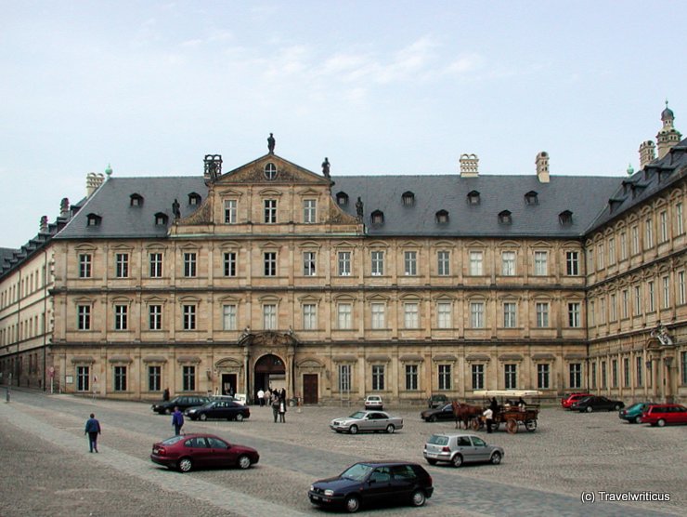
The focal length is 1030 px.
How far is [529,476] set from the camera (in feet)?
117

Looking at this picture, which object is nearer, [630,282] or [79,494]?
[79,494]

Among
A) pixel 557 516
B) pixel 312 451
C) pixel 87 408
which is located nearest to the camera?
pixel 557 516

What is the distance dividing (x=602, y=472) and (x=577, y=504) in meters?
8.50

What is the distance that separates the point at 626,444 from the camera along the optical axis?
47.6m

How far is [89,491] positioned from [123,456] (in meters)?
9.99

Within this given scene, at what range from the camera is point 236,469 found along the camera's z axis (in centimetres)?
3653

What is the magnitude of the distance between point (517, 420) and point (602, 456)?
1115 centimetres

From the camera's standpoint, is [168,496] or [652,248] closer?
[168,496]

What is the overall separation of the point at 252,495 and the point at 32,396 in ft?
173

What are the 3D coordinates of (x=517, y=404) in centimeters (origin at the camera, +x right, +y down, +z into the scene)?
(1000, 835, 5938)

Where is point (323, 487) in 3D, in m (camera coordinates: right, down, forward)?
(-0.54, 6.15, 27.78)

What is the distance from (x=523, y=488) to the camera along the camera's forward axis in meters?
32.2

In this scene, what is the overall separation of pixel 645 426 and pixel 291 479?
30.0 meters

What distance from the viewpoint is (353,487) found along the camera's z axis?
91.1 ft

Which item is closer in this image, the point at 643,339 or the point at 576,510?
the point at 576,510

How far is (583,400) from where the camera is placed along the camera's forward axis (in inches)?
2805

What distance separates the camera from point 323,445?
4716 centimetres

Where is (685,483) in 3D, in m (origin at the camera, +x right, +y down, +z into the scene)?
(11.02, 7.25, 33.28)

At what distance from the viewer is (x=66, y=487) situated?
3073cm

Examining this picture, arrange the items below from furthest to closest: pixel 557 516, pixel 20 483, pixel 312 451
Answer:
pixel 312 451
pixel 20 483
pixel 557 516

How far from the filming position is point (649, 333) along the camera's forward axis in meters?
68.8

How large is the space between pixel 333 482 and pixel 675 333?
42.1 metres
